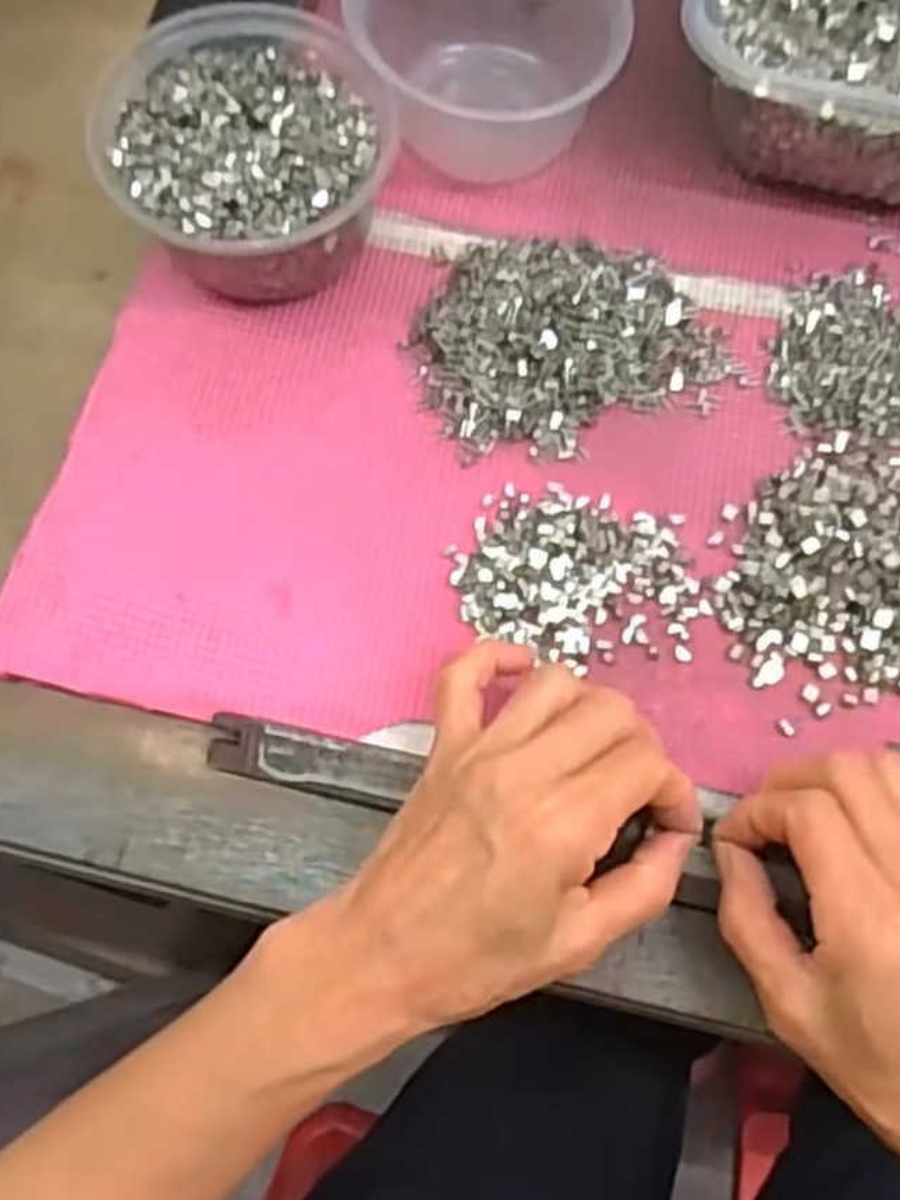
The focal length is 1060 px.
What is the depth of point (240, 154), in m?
0.405
